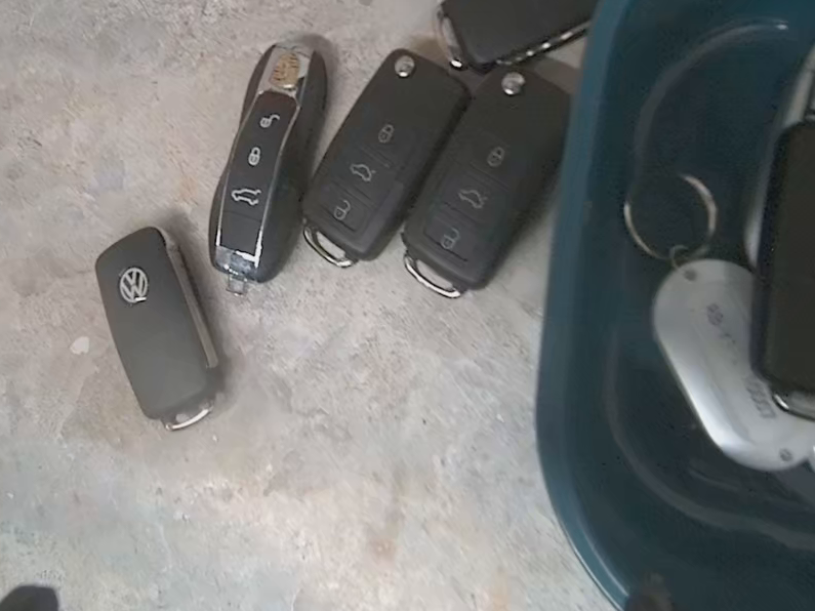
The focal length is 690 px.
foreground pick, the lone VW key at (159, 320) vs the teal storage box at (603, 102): teal storage box
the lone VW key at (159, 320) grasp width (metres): 0.04
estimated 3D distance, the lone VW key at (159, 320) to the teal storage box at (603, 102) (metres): 0.17
